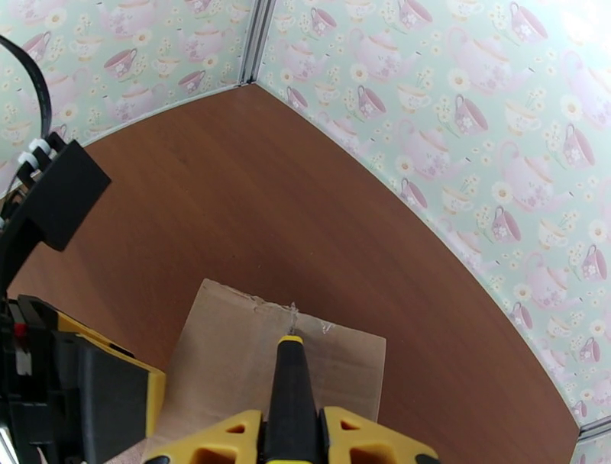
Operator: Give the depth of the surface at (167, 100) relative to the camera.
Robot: ~580 millimeters.
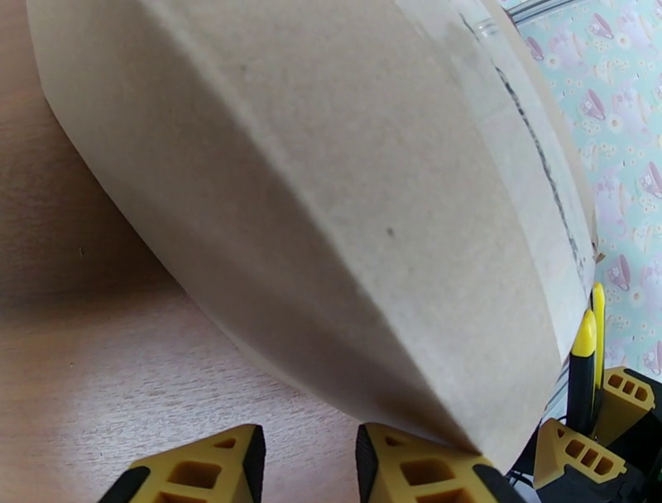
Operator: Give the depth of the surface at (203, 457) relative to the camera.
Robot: ~67 millimeters.
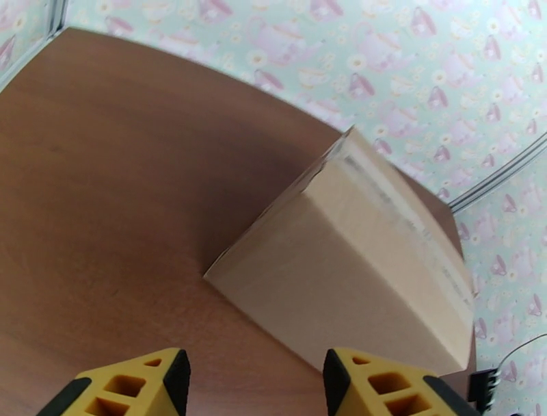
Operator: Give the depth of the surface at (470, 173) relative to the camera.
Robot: ~674 millimeters.
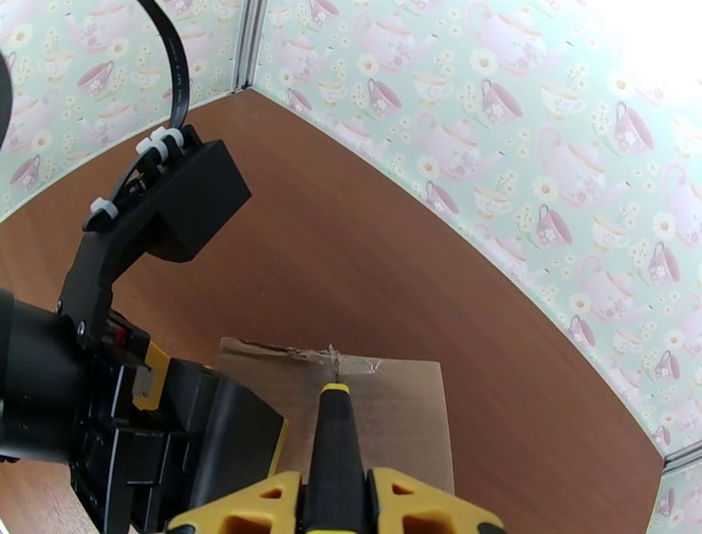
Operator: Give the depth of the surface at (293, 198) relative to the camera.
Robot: ~480 millimeters.
